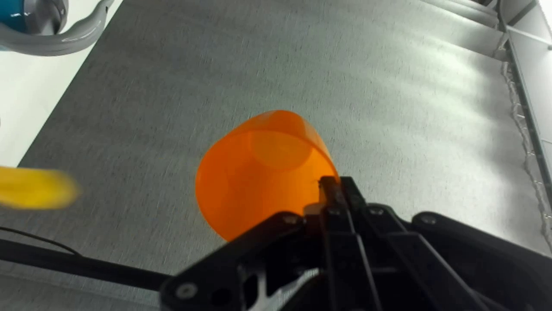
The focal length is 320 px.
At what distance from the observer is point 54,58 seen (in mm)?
501

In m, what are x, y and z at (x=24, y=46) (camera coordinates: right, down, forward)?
(-0.246, -0.107, 0.309)

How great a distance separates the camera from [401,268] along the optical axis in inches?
3.63

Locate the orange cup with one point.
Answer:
(242, 189)

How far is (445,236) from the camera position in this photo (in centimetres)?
11.2

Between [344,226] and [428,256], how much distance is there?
0.101ft

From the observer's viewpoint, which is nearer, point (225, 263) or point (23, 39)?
point (225, 263)

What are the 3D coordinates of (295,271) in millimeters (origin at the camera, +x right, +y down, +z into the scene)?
(7, 45, 124)

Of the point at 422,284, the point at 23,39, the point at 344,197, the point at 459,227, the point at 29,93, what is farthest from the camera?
the point at 29,93

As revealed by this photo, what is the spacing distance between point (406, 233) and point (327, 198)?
0.142ft

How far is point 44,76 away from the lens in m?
0.487

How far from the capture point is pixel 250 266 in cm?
9.9

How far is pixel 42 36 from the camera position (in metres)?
0.310

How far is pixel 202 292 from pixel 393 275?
0.181ft

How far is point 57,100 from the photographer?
536mm

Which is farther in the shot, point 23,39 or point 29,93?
point 29,93

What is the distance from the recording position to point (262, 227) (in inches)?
4.55

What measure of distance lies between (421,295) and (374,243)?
1.34 inches
